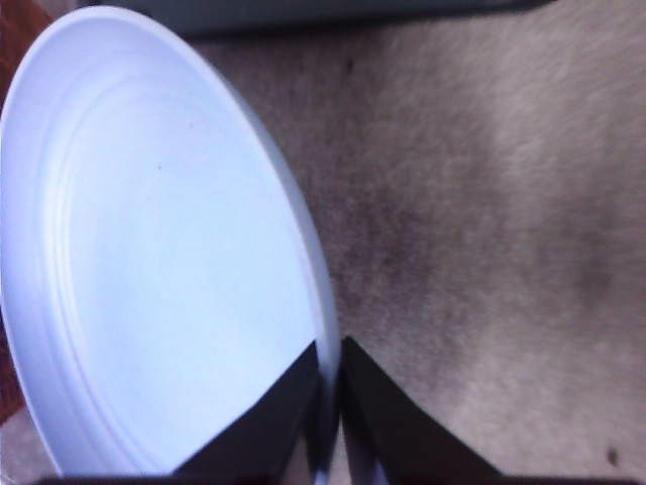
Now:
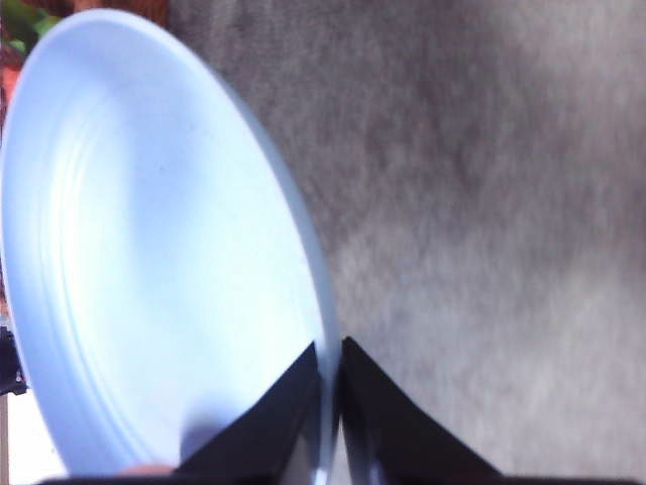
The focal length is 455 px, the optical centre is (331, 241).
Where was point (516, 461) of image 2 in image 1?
out of view
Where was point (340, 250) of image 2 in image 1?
hidden
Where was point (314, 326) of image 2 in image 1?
moved
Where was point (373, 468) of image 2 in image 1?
on the gripper
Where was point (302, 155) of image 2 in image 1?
hidden
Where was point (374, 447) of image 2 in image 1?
on the gripper
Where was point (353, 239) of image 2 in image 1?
hidden
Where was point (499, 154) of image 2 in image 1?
[374, 276]
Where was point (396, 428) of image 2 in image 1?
on the gripper
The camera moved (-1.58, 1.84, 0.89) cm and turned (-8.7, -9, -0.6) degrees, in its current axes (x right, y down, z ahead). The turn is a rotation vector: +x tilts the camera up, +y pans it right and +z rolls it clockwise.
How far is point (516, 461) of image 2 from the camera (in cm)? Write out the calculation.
Match in image 1: out of view, so can't triangulate
Estimated depth: about 17.1 cm
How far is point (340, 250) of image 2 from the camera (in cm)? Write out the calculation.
Match in image 1: hidden, so can't triangulate
Estimated depth: about 21.3 cm
